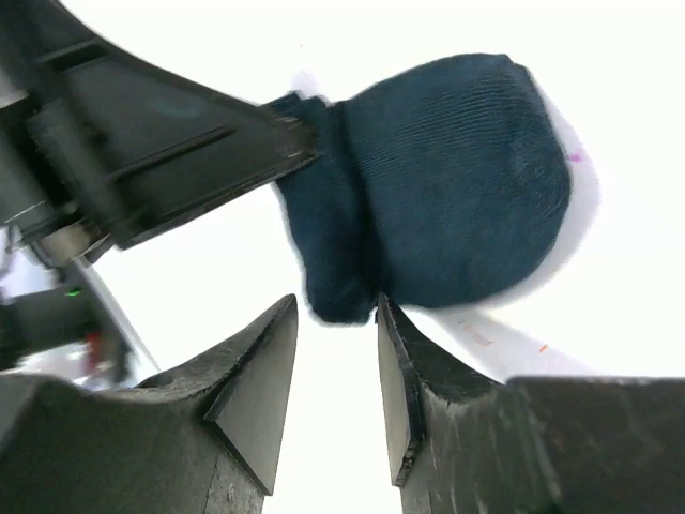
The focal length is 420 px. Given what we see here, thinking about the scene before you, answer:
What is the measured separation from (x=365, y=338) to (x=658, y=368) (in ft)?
0.351

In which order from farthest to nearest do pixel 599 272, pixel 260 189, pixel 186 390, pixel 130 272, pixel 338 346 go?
pixel 130 272 → pixel 260 189 → pixel 338 346 → pixel 599 272 → pixel 186 390

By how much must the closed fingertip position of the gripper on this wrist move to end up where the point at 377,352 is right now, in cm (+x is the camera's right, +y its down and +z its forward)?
(1.7, 2.4, 3.3)

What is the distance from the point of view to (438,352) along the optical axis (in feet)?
0.306

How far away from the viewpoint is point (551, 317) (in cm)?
12.7

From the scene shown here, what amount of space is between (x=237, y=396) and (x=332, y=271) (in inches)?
3.20

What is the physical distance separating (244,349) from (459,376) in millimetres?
47

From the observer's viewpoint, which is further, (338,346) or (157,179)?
(338,346)

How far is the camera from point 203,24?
231 millimetres

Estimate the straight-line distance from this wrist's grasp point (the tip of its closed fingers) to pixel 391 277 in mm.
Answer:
22

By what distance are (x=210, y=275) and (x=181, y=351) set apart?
9.7 cm

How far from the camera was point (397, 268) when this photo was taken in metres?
0.148

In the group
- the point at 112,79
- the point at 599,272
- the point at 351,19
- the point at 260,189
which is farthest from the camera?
the point at 260,189

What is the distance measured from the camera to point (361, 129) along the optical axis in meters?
0.156

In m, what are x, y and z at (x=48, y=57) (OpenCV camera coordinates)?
(-0.092, -0.060, 0.126)

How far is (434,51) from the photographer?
0.456 ft

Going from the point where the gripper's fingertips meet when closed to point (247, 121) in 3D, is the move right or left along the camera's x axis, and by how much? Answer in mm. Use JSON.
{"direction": "left", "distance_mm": 33}

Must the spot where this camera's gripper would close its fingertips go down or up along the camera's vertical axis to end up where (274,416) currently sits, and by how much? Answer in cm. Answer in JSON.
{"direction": "down", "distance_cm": 2.5}

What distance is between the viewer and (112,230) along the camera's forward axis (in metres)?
0.139

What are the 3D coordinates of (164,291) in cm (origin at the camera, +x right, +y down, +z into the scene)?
(-15.1, 3.0, 34.0)

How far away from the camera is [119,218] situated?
13.8 centimetres

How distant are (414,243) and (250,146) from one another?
0.070m

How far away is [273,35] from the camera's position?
0.192 meters

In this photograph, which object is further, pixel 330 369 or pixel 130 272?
pixel 130 272

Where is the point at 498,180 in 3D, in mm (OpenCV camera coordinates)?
(42, -21, 121)

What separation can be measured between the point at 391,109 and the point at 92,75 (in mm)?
99

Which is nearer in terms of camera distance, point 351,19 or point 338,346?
point 351,19
